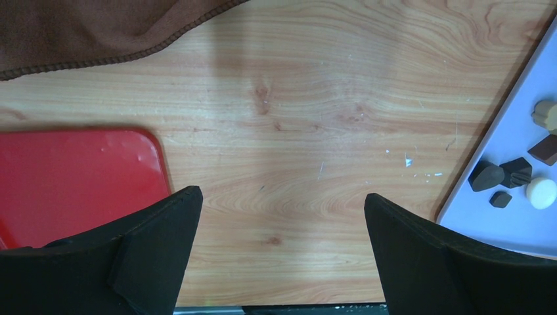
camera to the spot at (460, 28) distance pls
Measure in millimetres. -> ~241 mm
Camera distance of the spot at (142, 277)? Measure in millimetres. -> ~90 mm
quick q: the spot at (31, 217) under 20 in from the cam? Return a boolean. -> True
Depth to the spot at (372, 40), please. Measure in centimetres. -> ~24 cm
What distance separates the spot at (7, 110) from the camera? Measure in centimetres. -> ~24 cm
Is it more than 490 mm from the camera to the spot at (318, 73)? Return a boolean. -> False
